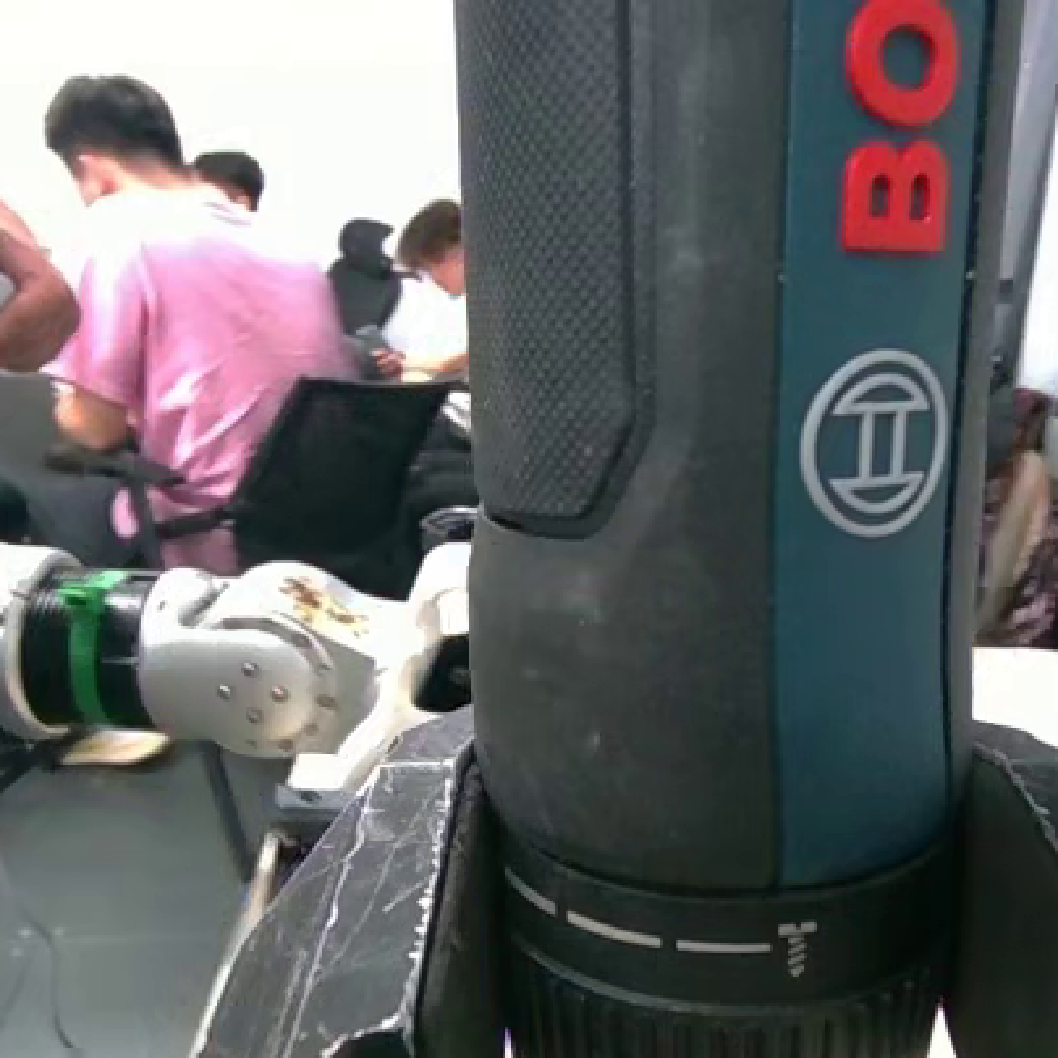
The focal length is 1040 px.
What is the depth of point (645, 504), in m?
0.063
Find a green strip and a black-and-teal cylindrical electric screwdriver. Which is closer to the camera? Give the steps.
Green strip: pixel (87, 595), depth ≈ 36.2 cm
Black-and-teal cylindrical electric screwdriver: pixel (737, 197), depth ≈ 5.8 cm
Compare the depths: 5.8 < 36.2
Closer to the camera: black-and-teal cylindrical electric screwdriver
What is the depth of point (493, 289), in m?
0.065
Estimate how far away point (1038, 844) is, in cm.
6.9
